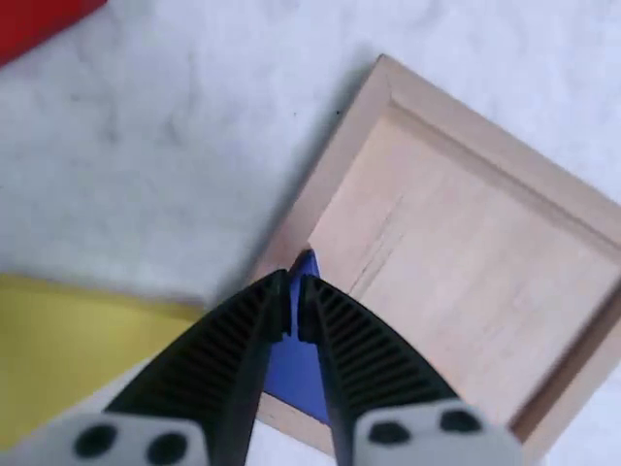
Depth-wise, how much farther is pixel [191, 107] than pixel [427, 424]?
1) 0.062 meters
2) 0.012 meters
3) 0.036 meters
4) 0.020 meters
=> 1
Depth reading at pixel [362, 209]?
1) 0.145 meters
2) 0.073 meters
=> 1
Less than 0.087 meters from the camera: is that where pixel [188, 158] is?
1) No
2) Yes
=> 1
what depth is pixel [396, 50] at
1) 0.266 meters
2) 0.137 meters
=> 2
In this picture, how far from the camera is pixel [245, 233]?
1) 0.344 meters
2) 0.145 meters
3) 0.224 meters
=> 2
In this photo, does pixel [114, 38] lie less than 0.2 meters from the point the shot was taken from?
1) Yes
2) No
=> 1
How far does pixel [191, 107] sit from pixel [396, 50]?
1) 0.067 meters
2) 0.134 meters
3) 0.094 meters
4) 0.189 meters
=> 1
